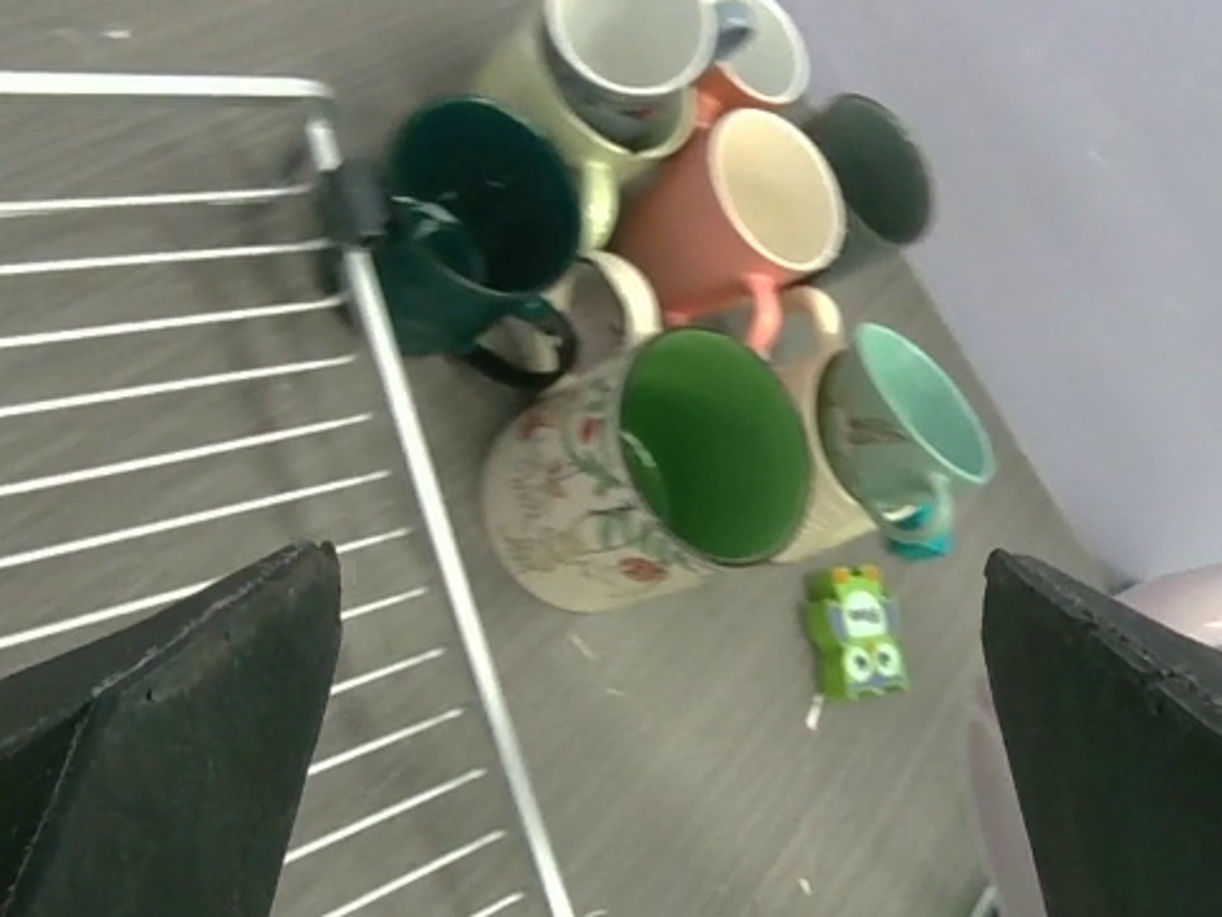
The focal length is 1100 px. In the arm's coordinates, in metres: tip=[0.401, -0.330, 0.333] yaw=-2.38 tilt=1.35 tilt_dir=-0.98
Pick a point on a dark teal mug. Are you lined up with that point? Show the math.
Dark teal mug: pixel (478, 248)
Spot straight below the gripper: (139, 787)
Offset right in the picture ≈ 0.094 m
Offset up in the picture ≈ 0.242 m
Picture right, in the arm's axes = (cos(yaw), sin(yaw)) = (cos(-2.38), sin(-2.38)) = (-0.724, -0.690)
Picture up, in the arm's axes = (-sin(yaw), cos(yaw)) = (0.690, -0.724)
Move = offset right × picture right + offset up × picture up = 0.094 × (-0.724, -0.690) + 0.242 × (0.690, -0.724) = (0.099, -0.240) m
Goal = tip + move = (0.401, -0.330) + (0.099, -0.240) = (0.500, -0.570) m
Distance to move = √(0.099² + (-0.240)²) = 0.260 m
Lined up (within 0.02 m)? 0.260 ≥ 0.02, so no
